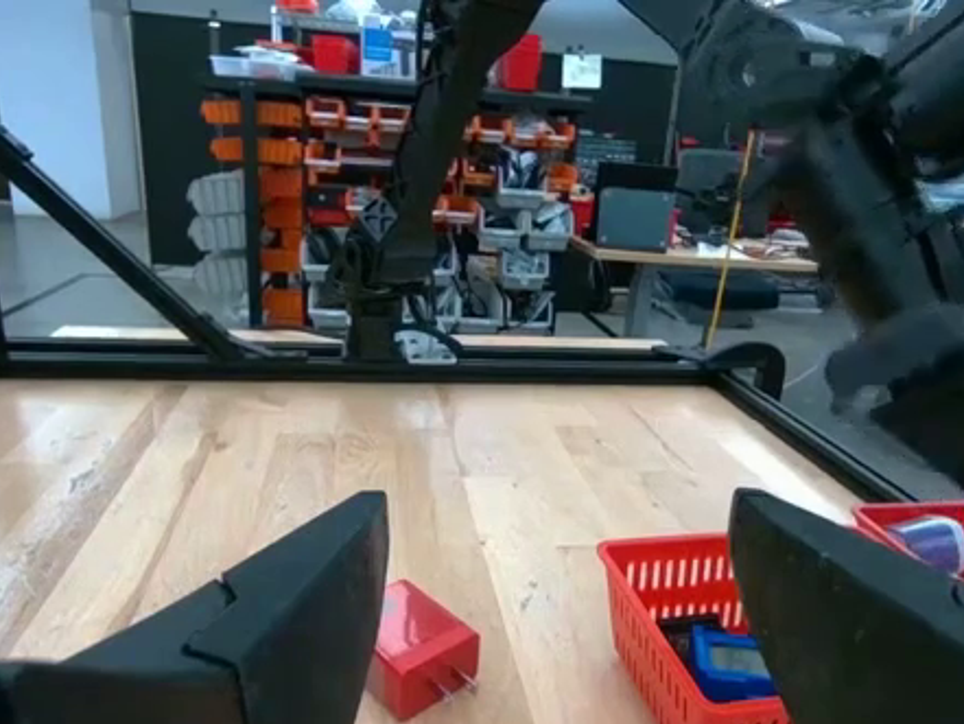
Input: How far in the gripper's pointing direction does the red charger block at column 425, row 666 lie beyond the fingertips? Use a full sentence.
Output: Only counting the approach direction, the red charger block at column 425, row 666 is forward of the fingertip plane by 15.0 cm.
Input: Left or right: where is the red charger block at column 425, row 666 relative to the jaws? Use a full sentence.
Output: To grasp the red charger block at column 425, row 666, the jaws have to slide left.
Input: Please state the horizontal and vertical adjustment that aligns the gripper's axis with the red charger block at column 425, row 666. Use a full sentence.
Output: The sideways and vertical offset from the gripper's axis to the red charger block at column 425, row 666 is 3.9 cm left and 16.2 cm down.
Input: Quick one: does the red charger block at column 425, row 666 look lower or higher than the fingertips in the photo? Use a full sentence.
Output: In the photo, the red charger block at column 425, row 666 appears lower than the fingertips.
